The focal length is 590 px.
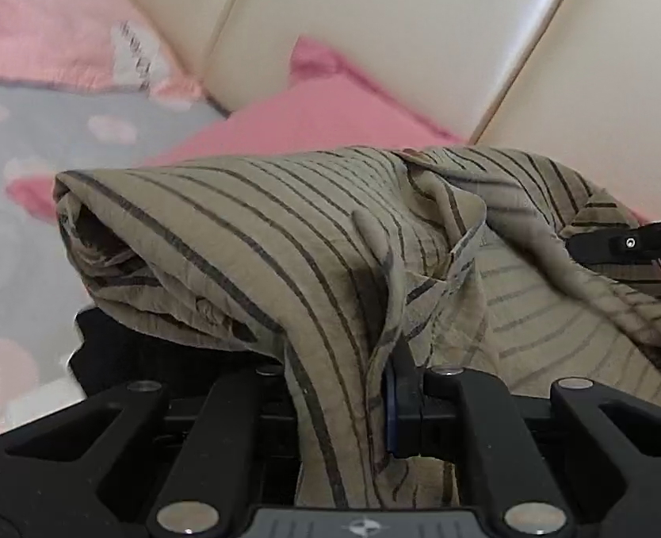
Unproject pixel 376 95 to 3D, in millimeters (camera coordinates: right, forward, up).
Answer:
(58, 735, 222)

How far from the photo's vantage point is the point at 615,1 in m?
0.562

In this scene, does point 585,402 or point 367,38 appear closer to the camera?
point 585,402

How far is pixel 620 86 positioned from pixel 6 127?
2.319 ft

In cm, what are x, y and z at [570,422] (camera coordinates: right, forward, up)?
(3.7, 8.4, -2.5)

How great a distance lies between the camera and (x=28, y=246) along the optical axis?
1.559 ft

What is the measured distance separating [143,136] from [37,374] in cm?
42.3

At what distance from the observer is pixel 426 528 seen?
0.063 m

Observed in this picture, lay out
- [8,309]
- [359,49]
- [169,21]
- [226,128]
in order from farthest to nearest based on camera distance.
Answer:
[169,21]
[359,49]
[226,128]
[8,309]

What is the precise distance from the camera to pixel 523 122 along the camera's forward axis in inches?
26.11

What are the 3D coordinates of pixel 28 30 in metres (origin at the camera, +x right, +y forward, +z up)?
(-0.437, 0.711, 0.324)

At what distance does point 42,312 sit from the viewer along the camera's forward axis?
430 millimetres

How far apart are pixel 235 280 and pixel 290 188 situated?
30mm

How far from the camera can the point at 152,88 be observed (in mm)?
829

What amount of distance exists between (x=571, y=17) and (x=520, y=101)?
0.121 meters

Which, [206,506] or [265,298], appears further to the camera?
[265,298]

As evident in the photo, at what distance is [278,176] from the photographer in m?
0.129

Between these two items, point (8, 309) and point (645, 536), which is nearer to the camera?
point (645, 536)

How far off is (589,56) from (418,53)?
0.225 meters

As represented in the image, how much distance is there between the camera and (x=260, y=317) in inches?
4.09

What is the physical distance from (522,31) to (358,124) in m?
0.235

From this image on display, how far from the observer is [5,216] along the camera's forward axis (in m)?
0.489

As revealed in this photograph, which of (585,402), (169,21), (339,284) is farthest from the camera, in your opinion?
(169,21)
